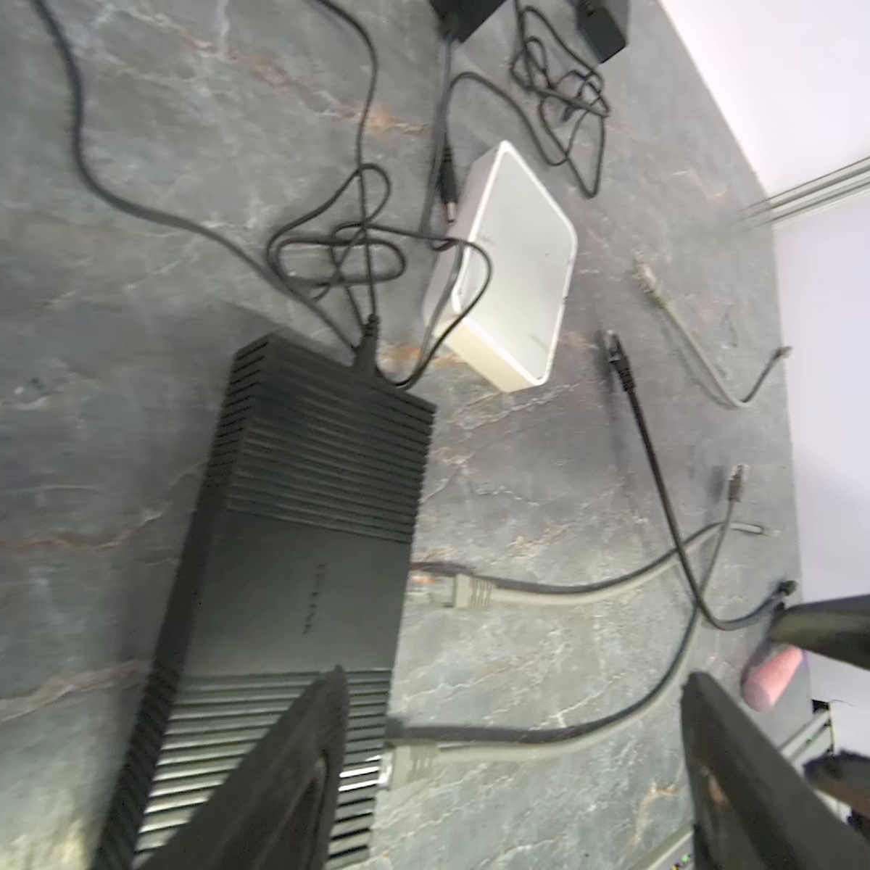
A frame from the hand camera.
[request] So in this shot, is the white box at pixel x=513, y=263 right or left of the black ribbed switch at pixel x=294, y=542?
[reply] Right.
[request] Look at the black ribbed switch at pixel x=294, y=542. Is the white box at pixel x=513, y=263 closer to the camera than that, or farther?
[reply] Farther.
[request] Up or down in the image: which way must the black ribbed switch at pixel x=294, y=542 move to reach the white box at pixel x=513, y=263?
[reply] Up.
